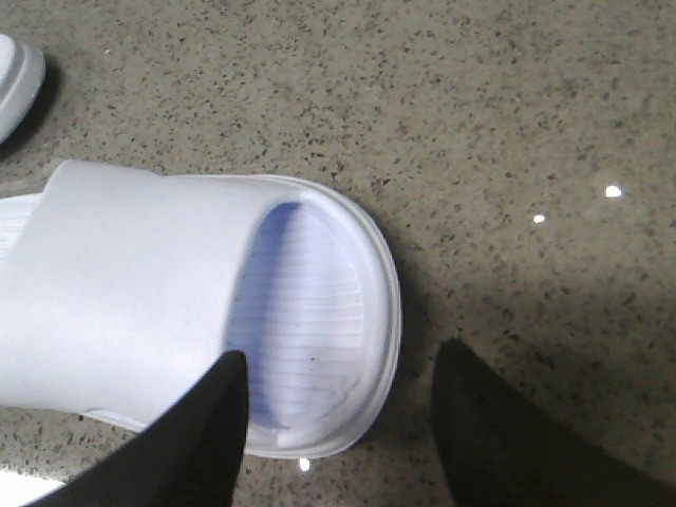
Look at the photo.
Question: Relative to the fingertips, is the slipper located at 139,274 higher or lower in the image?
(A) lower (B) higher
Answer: B

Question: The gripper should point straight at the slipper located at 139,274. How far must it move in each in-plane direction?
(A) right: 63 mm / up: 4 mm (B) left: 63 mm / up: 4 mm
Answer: B

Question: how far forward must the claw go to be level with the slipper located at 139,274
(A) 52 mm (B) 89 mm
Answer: A

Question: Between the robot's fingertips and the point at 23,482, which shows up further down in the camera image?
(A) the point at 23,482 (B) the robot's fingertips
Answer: A

